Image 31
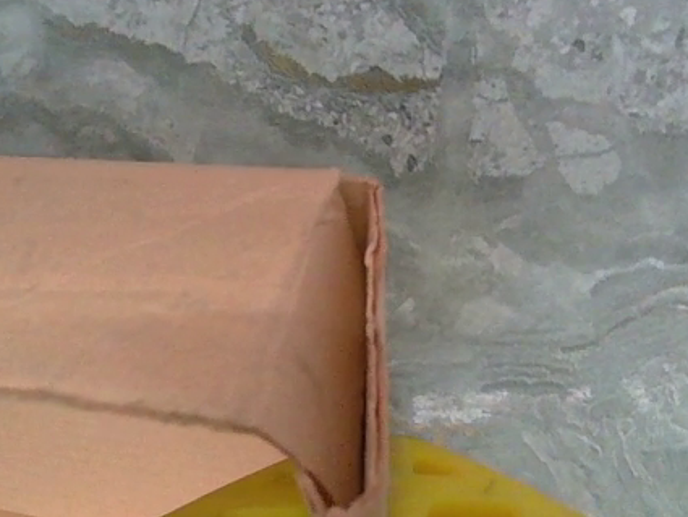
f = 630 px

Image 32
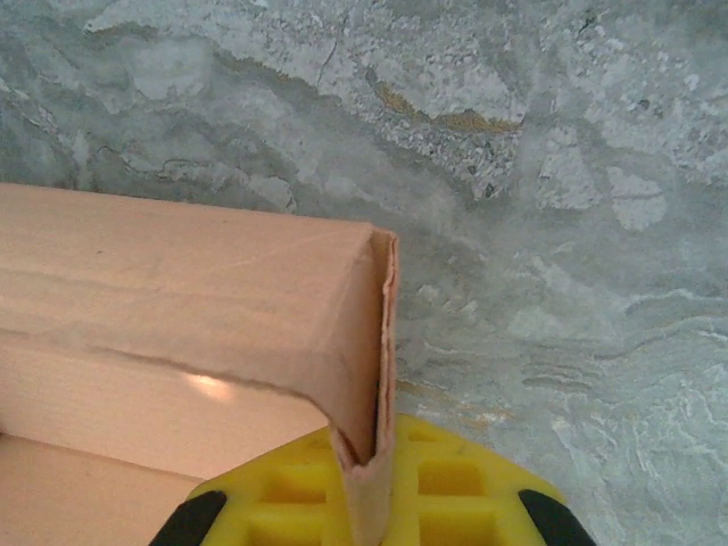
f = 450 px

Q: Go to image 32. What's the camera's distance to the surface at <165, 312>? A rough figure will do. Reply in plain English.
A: 0.08 metres.
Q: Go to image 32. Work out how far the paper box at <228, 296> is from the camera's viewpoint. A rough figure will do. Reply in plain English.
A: Somewhere near 0.08 metres.
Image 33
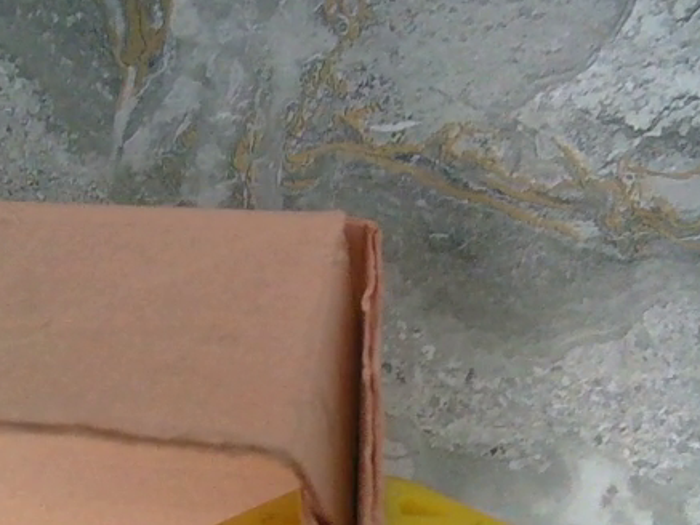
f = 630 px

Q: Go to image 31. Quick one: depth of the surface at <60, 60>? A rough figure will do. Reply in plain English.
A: 0.13 metres, roughly.
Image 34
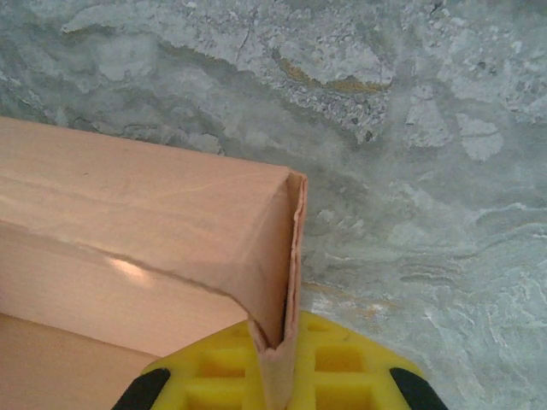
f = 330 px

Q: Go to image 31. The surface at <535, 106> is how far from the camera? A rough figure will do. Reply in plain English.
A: Maybe 0.12 metres.
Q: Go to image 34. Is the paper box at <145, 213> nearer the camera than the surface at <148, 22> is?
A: yep
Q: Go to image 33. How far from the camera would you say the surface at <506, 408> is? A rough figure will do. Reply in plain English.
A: 0.14 metres or so.
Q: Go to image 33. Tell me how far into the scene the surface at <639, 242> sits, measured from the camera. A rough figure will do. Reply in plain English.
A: I'd estimate 0.13 metres.
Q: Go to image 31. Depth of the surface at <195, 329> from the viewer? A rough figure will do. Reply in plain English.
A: Estimated at 0.07 metres.
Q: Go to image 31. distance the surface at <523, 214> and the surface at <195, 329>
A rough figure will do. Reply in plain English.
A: About 0.08 metres.
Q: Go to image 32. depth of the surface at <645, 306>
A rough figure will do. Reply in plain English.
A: Looks like 0.11 metres.
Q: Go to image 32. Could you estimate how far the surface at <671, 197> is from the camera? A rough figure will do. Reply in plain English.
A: Its depth is about 0.10 metres.
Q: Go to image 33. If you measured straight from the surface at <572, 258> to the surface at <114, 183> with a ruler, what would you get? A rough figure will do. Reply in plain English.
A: Around 0.11 metres.
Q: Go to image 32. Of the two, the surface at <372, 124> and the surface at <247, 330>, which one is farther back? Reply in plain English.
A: The surface at <372, 124> is the farther one.
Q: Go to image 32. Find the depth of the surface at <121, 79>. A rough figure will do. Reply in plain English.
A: Somewhere near 0.12 metres.
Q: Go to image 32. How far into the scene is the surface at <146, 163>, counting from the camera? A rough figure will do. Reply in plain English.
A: Maybe 0.13 metres.
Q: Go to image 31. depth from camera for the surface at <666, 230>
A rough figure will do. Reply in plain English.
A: 0.13 metres, roughly.
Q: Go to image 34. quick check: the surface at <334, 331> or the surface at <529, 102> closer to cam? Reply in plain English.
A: The surface at <334, 331> is in front.
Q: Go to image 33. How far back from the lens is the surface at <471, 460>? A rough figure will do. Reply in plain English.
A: Its depth is about 0.14 metres.
